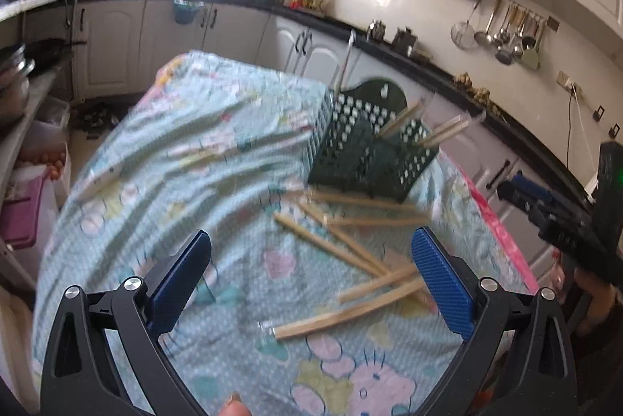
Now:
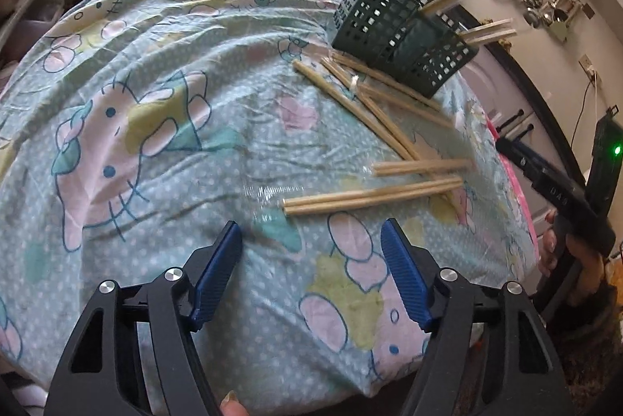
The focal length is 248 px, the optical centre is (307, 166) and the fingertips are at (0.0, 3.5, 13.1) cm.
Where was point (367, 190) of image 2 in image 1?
[336, 312]
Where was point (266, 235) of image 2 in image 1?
[264, 352]
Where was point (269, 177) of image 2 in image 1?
[263, 315]
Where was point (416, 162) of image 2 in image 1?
[380, 278]
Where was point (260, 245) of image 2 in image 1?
[262, 358]
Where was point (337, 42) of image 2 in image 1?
[311, 176]
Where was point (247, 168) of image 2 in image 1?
[247, 311]
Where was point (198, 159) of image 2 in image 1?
[214, 309]
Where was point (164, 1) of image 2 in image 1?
[164, 160]
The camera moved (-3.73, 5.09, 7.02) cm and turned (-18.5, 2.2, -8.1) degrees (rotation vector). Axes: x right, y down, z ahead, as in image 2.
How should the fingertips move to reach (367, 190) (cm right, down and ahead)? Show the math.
Same point in image 1: (336, 312)
Lens distortion: large, but it has little effect on this depth
Without the rotation = (336, 312) rotated by (18.5, -2.2, 8.1) degrees = (310, 220)
Disparity in x = 310 - 367 = -57 px
Pixels from centre = 310 - 307 = 3 px
Depth = (focal length × move right - pixels from centre × move ahead) / disparity = (248 × (-3.73) - 3 × 7.02) / (-57) = (-925.04 - 21.06) / (-57) = -946.1 / (-57) = 16.6 cm
Right of the camera = (x - centre x) × depth / focal length = (367 - 307) × 16.6 / 248 = 4.0 cm
Down from the camera = (y - centre y) × depth / focal length = (190 - 166) × 16.6 / 248 = 1.6 cm
From the fingertips = (right, down, depth) - fingertips = (4.0, 1.6, 16.6) - (0.0, 3.5, 13.1) = (4.0, -1.9, 3.5) cm
Between the fingers? no
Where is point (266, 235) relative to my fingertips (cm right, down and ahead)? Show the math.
Same point in image 1: (264, 352)
Lens distortion: too large to triangulate
Depth by eye ≈ 12.1 cm
Right of the camera ≈ -2.1 cm
Down from the camera ≈ 3.5 cm
From the fingertips = (right, down, depth) - fingertips = (-2.1, 3.5, 12.1) - (0.0, 3.5, 13.1) = (-2.1, 0.0, -1.0) cm
Between the fingers? maybe
